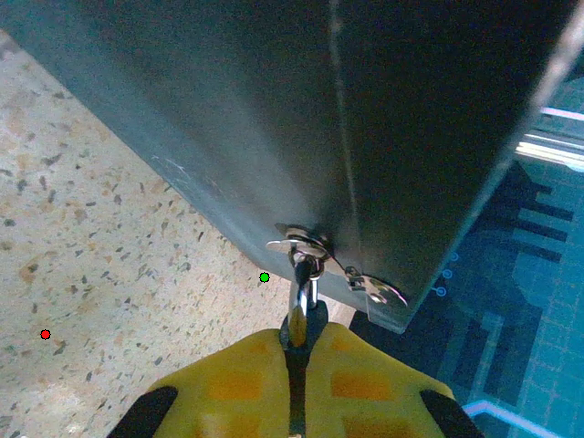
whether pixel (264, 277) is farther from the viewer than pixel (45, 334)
yes
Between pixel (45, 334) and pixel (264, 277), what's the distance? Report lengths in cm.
11.9 cm
